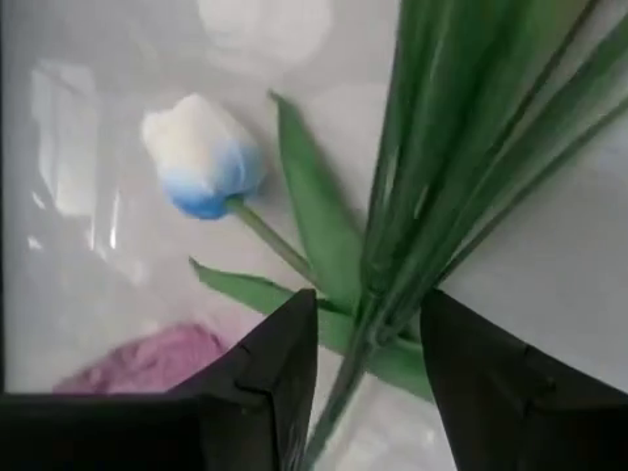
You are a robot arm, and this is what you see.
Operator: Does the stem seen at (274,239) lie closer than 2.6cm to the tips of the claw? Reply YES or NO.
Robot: NO.
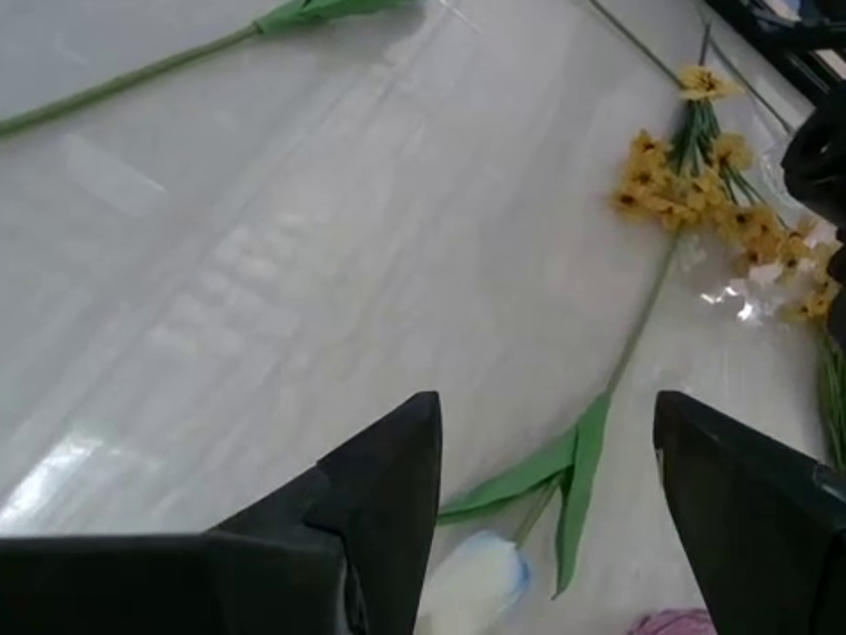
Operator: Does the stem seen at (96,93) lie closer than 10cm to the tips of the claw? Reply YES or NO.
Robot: NO.
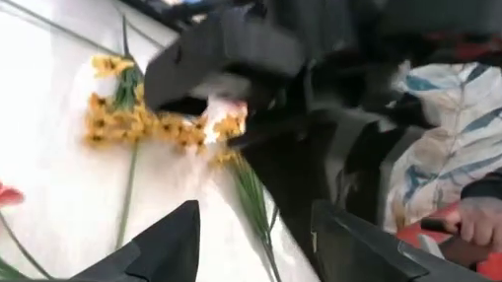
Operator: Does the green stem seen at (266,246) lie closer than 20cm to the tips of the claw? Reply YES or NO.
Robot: NO.
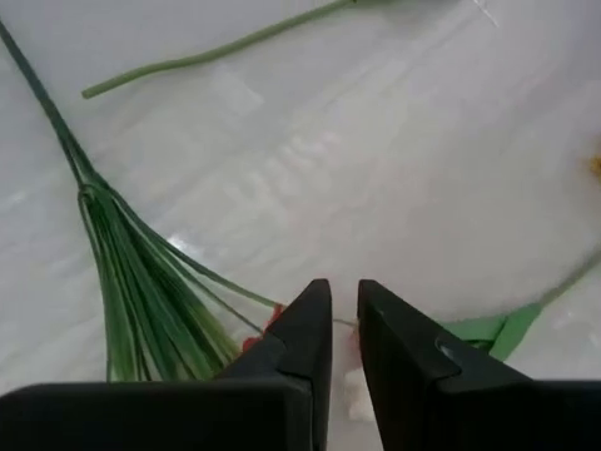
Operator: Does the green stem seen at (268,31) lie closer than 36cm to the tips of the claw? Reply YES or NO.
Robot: YES.
